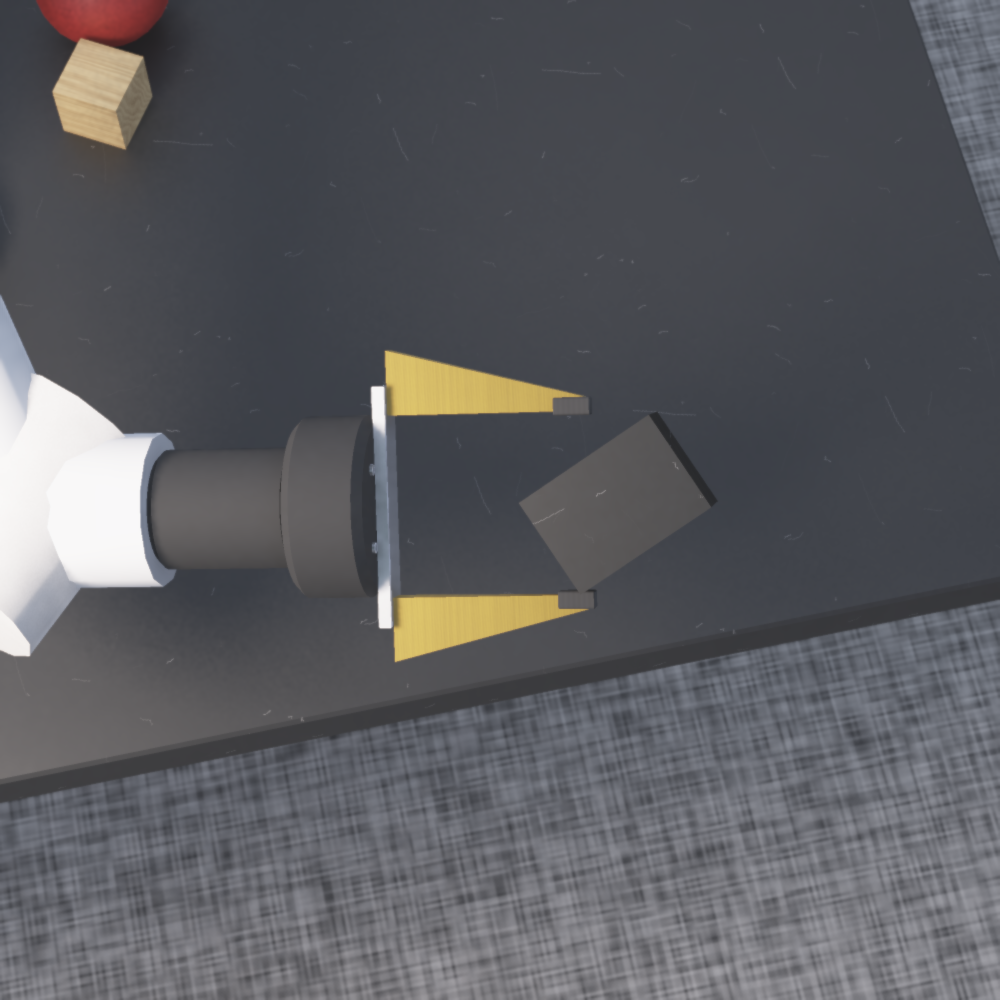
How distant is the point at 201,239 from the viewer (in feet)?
4.519

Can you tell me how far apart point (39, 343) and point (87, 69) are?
157mm

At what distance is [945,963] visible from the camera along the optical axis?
205.6cm

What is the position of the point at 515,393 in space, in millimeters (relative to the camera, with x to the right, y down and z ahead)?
(7, -46, 1087)

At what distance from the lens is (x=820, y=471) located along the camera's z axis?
1313 millimetres

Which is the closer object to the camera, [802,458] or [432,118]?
[802,458]

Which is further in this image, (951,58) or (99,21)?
(951,58)

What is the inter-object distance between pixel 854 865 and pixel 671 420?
0.866m

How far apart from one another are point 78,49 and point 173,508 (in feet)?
1.309

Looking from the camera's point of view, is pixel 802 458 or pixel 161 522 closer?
pixel 161 522

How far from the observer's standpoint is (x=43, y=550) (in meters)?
1.094

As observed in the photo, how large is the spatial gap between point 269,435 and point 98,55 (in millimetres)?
242

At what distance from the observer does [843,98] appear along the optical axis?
141.3 cm

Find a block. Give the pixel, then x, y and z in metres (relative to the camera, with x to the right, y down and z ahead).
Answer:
(618, 502), at (0.051, 0.001, 1.069)

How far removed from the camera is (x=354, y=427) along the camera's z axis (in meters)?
1.084

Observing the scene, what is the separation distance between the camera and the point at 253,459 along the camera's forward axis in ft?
3.600

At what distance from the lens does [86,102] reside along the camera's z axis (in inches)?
54.02

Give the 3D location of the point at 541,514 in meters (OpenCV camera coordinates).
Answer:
(0.018, 0.006, 1.075)
